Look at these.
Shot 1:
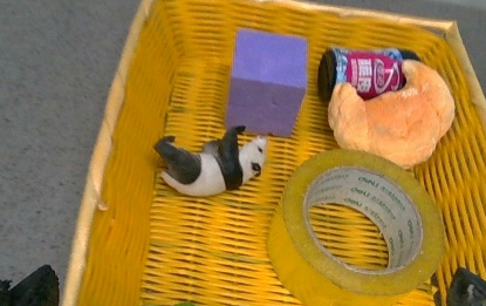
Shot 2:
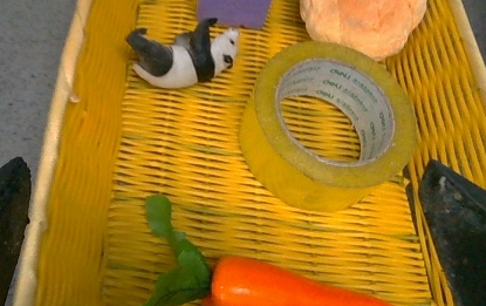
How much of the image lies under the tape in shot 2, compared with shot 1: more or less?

more

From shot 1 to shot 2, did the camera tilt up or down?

down

